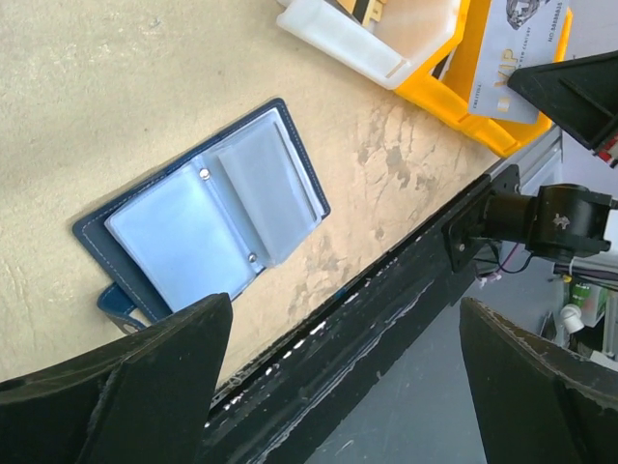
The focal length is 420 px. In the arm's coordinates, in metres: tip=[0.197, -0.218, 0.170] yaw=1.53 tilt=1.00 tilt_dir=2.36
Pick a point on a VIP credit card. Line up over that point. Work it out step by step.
VIP credit card: pixel (525, 21)
Where the gripper would land: (168, 245)
Gap right in the image ≈ 0.204 m
Gap up in the image ≈ 0.149 m
Image right, in the arm's axes = (cos(yaw), sin(yaw)) = (cos(1.53), sin(1.53)) = (0.041, 0.999)
Image up, in the arm's axes = (-sin(yaw), cos(yaw)) = (-0.999, 0.041)
Move = gap right × image right + gap up × image up = 0.204 × (0.041, 0.999) + 0.149 × (-0.999, 0.041) = (-0.140, 0.210) m
Target = tip + move = (0.197, -0.218) + (-0.140, 0.210) = (0.057, -0.008) m
Distance to move = √((-0.140)² + 0.210²) = 0.252 m
Already lined up (within 0.02 m)? 0.252 ≥ 0.02, so no
